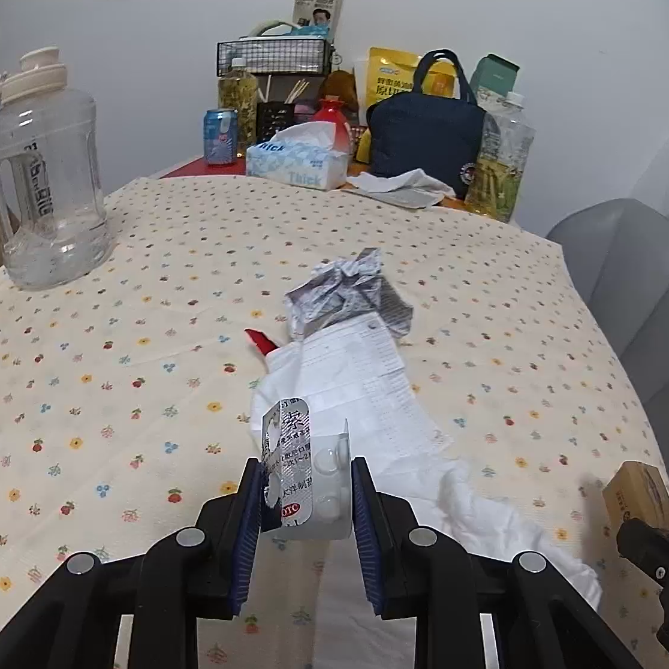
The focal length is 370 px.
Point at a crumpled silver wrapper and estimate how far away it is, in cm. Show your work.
Pixel: (346, 292)
Opposite edges: (286, 295), (396, 292)
Size in pixels = √((396 − 286)² + (295 − 292)²) = 110 px
Physical size ≈ 6.5 cm
Distance from the camera = focal length × physical size / size in pixels = 370 × 6.5 / 110 = 21.9 cm
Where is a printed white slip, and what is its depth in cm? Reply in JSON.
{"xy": [352, 376], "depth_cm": 19.5}
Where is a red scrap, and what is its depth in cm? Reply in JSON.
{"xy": [258, 340], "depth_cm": 21.5}
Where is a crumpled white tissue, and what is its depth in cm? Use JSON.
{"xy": [472, 514], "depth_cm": 13.5}
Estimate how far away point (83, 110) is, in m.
0.208
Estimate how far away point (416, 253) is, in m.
0.362
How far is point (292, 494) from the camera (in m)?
0.100
